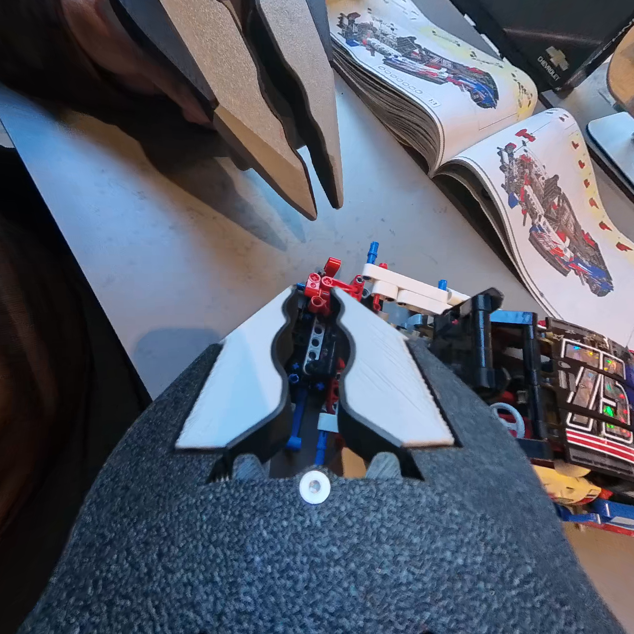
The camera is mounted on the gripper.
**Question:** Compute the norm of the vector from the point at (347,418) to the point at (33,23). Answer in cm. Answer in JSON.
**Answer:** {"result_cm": 27.5}

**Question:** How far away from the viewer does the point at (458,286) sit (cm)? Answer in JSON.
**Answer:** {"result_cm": 22.9}

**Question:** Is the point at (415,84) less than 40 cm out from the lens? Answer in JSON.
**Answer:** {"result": true}

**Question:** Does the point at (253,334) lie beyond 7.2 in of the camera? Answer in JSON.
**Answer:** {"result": false}

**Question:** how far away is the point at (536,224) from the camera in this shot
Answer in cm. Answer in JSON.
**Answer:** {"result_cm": 26.0}

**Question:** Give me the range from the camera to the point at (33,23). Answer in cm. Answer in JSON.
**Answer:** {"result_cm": 15.4}

